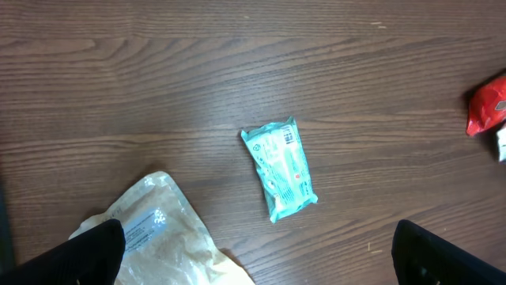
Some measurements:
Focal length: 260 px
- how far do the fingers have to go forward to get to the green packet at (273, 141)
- 9.5 inches
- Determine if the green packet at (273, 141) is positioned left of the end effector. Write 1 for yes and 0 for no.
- 0
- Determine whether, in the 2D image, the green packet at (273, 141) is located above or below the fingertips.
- above
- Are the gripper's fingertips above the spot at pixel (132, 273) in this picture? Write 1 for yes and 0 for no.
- 1
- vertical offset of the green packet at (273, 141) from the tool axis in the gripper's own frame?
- 3.0 inches down
